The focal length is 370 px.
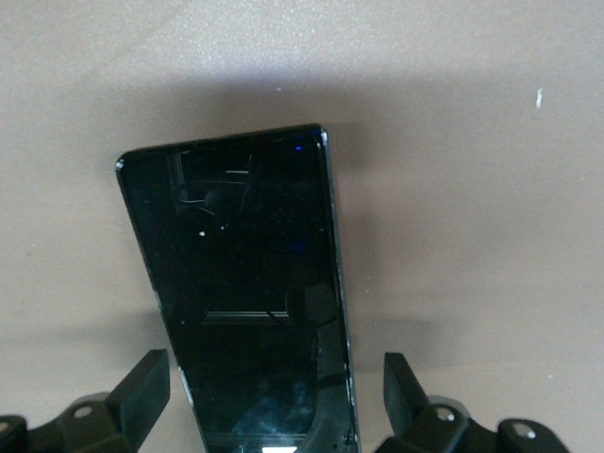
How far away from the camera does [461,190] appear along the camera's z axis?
132mm

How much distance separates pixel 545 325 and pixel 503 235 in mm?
50

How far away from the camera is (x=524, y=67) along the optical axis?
0.116m

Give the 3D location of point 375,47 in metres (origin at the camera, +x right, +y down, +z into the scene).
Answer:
(0.022, -0.057, 0.114)

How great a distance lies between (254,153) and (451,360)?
0.408ft

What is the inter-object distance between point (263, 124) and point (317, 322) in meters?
0.077

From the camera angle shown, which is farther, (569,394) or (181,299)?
(569,394)

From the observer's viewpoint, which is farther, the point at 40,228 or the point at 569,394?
the point at 569,394

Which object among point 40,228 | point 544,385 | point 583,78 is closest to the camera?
point 583,78

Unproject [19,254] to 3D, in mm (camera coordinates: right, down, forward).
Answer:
(-112, 10, 142)

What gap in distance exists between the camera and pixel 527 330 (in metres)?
0.155

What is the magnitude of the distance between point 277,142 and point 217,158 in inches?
0.80

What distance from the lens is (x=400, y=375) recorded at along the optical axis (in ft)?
0.417

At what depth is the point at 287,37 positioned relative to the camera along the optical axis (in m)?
0.113

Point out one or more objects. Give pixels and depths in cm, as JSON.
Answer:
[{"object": "black phone", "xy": [245, 283], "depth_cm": 13.6}]

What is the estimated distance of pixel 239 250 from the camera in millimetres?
131

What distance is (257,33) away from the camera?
4.45 inches

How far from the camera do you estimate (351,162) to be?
129 mm
